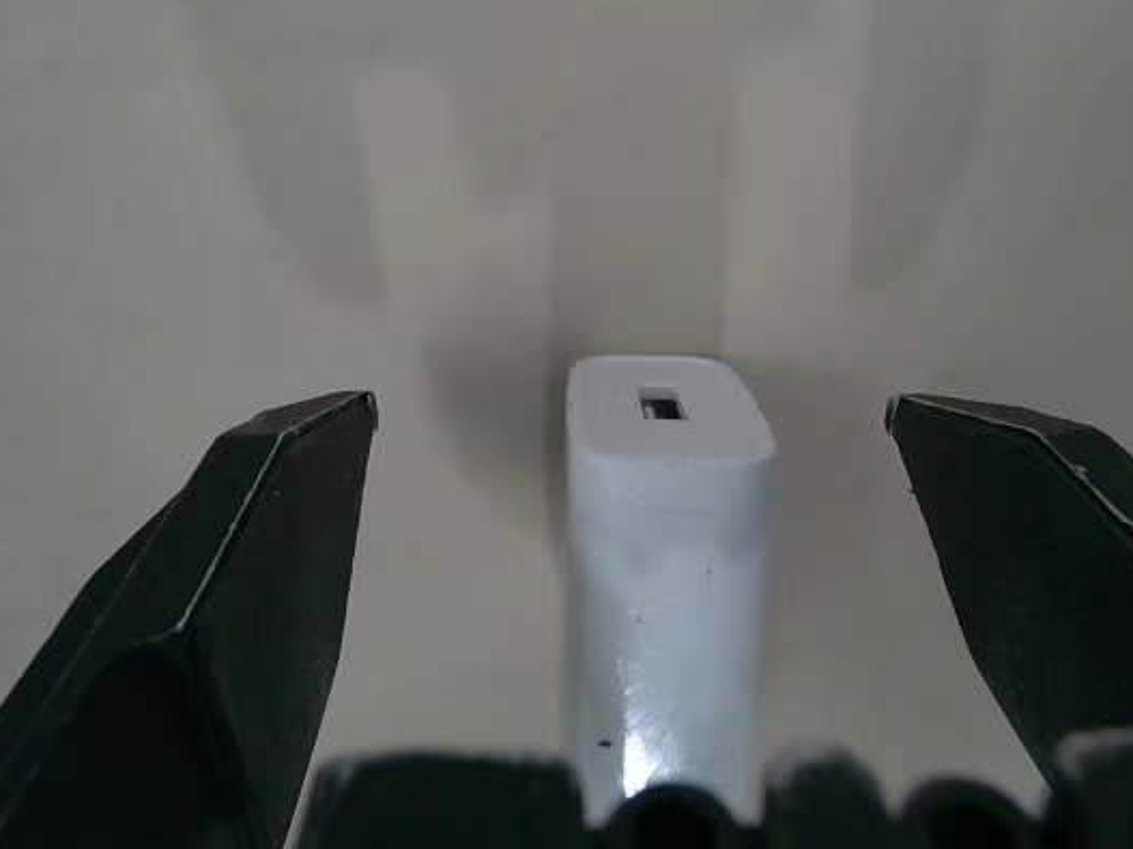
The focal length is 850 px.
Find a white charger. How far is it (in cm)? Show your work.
Location: (669, 439)
Endpoints: (569, 589), (762, 590)
Span in pixels = √((762 − 569)² + (590 − 589)²) = 193 px
Real span ≈ 2.1 cm
Distance = focal length × real span / span in pixels = 850 × 2.1 / 193 = 9.2 cm
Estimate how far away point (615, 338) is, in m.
0.122
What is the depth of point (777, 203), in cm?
11.6
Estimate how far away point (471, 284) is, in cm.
12.0
